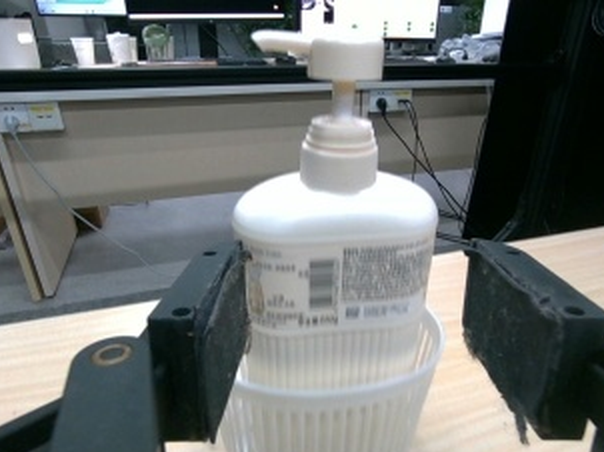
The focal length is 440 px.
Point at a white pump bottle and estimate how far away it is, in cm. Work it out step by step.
Position in the image: (335, 225)
Endpoints: (236, 206), (437, 219)
Span in the image = √((437 − 236)² + (219 − 206)²) = 201 px
Physical span ≈ 9.4 cm
Distance = focal length × physical span / span in the image = 440 × 9.4 / 201 = 20.6 cm
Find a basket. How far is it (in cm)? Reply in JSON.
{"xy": [303, 435], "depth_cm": 22.2}
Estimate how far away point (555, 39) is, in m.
1.229
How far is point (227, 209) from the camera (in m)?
2.317
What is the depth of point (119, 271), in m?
1.732
